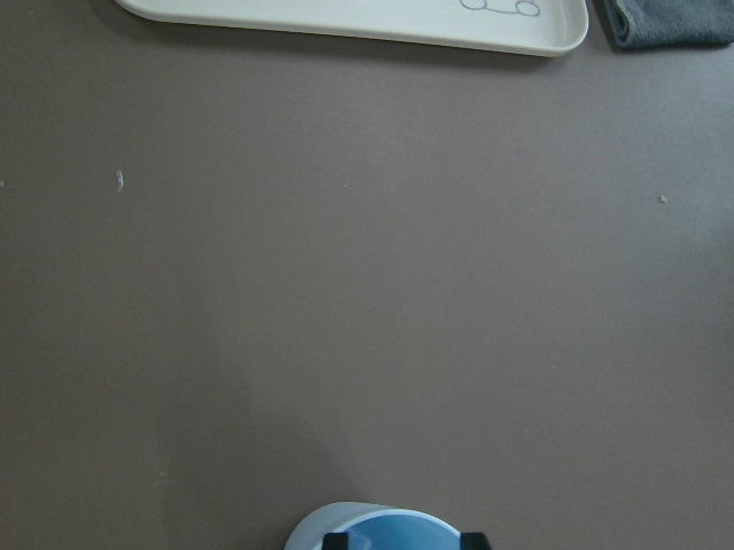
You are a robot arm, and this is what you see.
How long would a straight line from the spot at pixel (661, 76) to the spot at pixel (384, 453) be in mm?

331 mm

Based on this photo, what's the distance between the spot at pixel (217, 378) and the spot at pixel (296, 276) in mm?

64 mm

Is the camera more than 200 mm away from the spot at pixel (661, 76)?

yep

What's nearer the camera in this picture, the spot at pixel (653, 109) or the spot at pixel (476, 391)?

the spot at pixel (476, 391)

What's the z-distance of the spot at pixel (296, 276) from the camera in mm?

278 mm

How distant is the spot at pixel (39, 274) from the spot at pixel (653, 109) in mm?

392 mm

